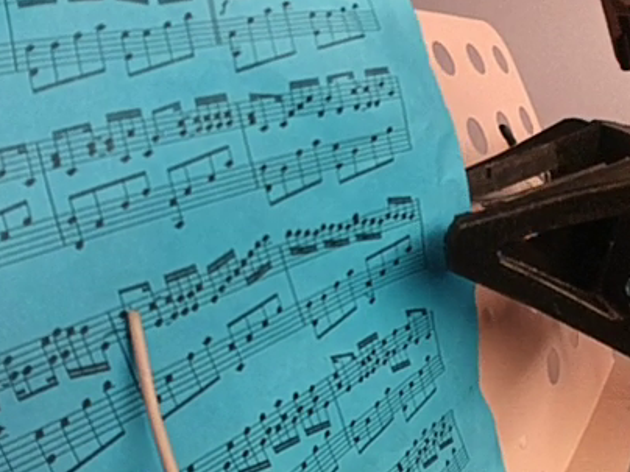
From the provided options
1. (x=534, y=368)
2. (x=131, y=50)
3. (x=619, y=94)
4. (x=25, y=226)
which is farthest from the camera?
(x=619, y=94)

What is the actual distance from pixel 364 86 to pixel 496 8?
2.064ft

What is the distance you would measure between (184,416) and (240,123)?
76 millimetres

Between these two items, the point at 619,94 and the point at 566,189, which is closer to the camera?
the point at 566,189

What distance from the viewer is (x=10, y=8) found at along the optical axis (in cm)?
9.7

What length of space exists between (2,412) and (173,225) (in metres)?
0.058

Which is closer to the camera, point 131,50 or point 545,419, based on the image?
point 131,50

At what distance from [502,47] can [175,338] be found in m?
0.297

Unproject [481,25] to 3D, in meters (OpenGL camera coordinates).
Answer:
(0.105, 0.132, -0.301)

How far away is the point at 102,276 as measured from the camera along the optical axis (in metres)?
0.107

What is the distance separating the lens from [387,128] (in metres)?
0.168

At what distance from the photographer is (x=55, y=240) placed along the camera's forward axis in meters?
0.101

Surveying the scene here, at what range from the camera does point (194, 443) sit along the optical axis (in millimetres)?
112

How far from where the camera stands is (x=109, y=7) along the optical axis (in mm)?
114

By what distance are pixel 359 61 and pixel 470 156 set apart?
96mm

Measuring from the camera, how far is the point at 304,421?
13.5cm

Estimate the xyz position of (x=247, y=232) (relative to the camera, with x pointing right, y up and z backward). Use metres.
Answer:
(-0.017, 0.001, -0.135)

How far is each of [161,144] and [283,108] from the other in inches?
1.56

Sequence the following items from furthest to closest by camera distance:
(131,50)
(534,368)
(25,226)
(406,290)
(534,368)
(406,290)
(131,50)
(25,226)

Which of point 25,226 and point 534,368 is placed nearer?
point 25,226

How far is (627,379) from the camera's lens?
0.989ft

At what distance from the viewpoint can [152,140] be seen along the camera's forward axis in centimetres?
12.0

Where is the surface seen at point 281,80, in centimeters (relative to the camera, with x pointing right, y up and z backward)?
(-1.0, 4.5, -14.6)
